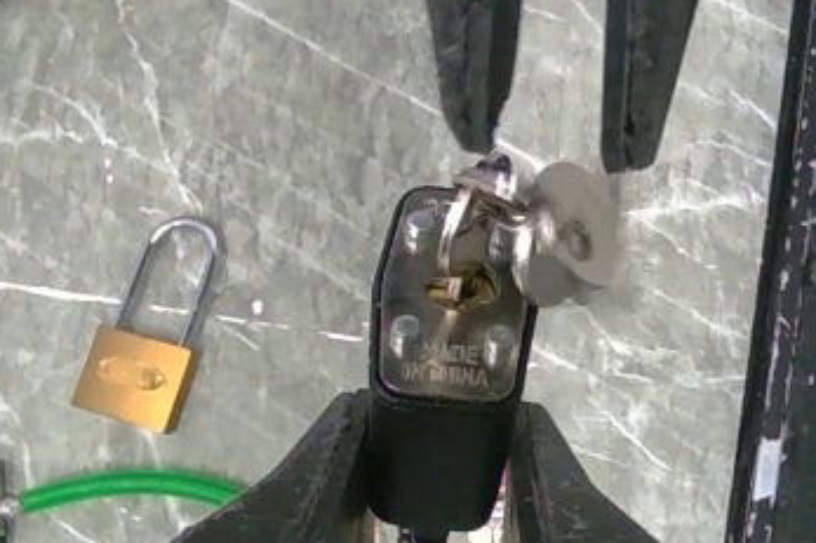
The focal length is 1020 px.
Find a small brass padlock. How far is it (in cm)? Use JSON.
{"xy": [137, 372], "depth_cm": 52.9}
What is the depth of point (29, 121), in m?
0.593
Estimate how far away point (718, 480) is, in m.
0.483
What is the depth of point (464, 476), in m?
0.121
